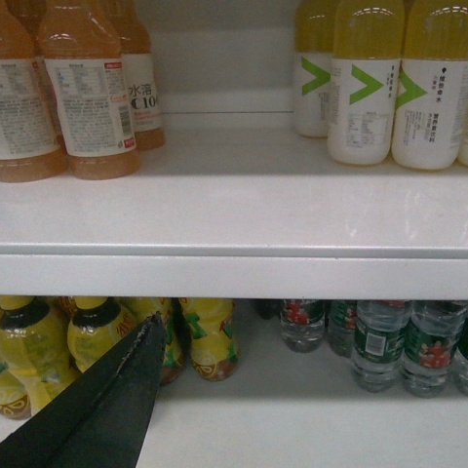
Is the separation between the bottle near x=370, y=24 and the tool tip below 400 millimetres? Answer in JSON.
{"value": true}
